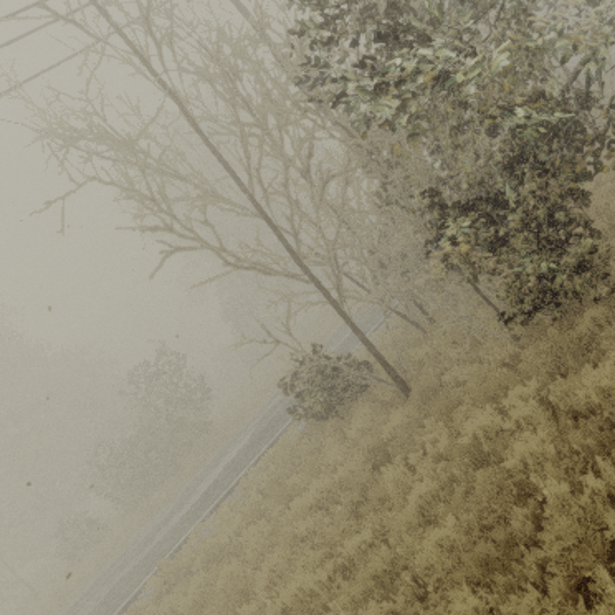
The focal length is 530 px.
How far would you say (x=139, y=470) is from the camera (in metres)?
27.6

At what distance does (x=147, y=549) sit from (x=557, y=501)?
1629 cm

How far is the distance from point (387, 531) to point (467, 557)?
3.13 metres

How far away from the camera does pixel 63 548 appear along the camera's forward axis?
2914 centimetres

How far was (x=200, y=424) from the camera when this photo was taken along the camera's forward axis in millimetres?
29538

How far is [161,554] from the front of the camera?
1717 cm

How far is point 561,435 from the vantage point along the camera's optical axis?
596cm

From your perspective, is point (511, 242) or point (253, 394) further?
point (253, 394)

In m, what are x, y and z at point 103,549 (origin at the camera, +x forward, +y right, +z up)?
(26.76, -8.58, -10.35)

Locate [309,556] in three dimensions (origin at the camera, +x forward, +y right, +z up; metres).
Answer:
(8.60, 0.14, -3.65)

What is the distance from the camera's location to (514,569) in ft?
16.7

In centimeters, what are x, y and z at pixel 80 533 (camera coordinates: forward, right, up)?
(2915, -1042, -1045)

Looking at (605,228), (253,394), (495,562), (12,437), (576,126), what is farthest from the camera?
(12,437)

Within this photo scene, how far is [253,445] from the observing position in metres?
19.4

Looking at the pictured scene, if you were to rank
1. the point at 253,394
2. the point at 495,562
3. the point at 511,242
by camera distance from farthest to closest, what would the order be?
the point at 253,394 → the point at 511,242 → the point at 495,562

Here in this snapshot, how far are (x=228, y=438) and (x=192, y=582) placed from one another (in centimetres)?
1374

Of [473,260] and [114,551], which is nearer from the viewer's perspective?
[473,260]

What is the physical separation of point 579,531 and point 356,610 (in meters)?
3.20

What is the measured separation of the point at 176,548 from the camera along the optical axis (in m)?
16.7

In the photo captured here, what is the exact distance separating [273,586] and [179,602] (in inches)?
122

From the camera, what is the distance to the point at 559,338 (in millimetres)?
7355

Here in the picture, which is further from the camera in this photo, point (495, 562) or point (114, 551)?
point (114, 551)
